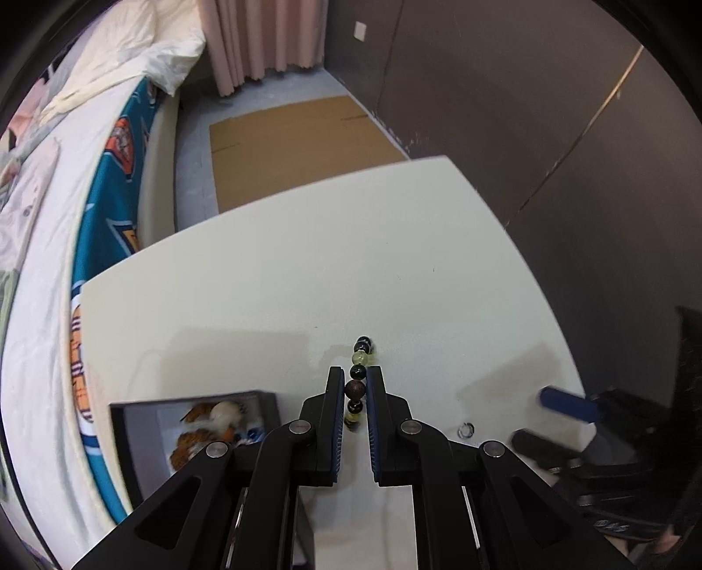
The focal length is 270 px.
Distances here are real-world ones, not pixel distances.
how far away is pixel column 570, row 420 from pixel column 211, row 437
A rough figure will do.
about 31 cm
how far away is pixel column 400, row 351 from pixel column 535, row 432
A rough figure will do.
about 15 cm
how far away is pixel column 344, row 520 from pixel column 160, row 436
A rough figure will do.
about 15 cm
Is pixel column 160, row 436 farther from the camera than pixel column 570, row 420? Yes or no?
no
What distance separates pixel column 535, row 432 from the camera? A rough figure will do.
about 18 cm
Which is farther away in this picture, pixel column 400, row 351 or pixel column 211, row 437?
pixel column 400, row 351
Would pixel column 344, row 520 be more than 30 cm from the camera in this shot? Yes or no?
no
